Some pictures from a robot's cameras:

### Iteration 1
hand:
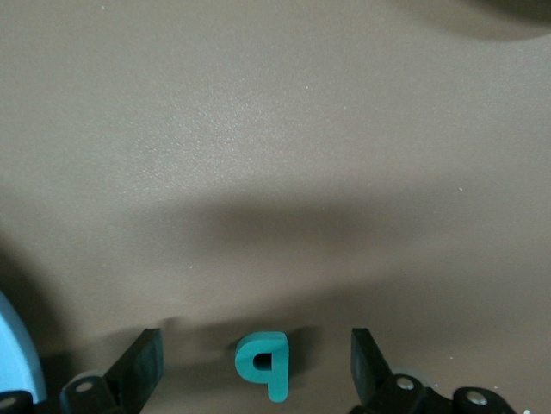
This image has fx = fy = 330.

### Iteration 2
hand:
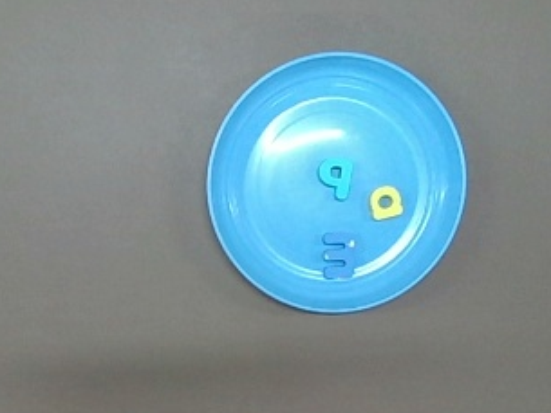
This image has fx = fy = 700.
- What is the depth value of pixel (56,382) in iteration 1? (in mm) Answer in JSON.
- {"value_mm": 156}
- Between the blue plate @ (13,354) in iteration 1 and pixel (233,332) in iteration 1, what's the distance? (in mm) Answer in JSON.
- {"value_mm": 88}
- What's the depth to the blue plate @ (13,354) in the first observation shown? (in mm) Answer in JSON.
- {"value_mm": 130}
